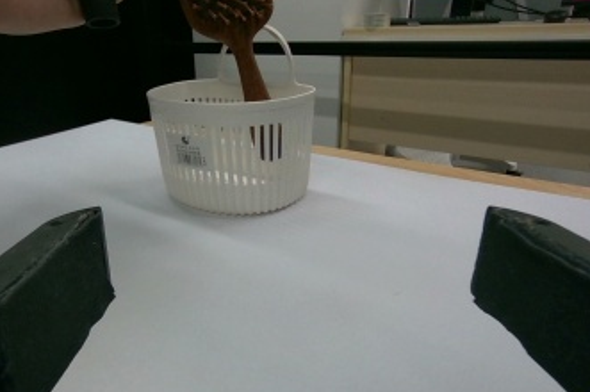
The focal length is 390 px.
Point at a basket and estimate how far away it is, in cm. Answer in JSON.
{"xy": [234, 145], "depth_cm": 31.4}
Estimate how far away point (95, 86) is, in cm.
125.9
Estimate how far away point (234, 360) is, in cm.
19.9
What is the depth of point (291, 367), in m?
0.194
